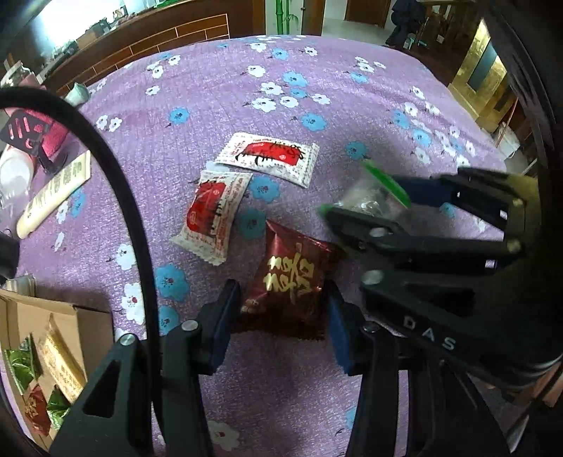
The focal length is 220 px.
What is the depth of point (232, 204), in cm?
12.7
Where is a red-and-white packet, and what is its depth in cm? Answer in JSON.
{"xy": [206, 230], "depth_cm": 11.7}
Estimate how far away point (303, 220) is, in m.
0.141
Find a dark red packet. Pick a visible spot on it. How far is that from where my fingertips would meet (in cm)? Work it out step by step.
Where the fingertips would meet: at (278, 288), depth ≈ 13.1 cm
Dark red packet: at (282, 298), depth ≈ 9.8 cm
Ahead = object depth − fingertip depth = 9.8 − 13.1 = -3.3 cm
Right of the fingertips ≈ 0.2 cm
Down from the fingertips ≈ -0.3 cm
Straight-line distance = √(ahead² + right² + down²) = √((-3.3)² + 0.2² + (-0.3)²) = 3.3 cm
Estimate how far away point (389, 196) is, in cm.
11.0
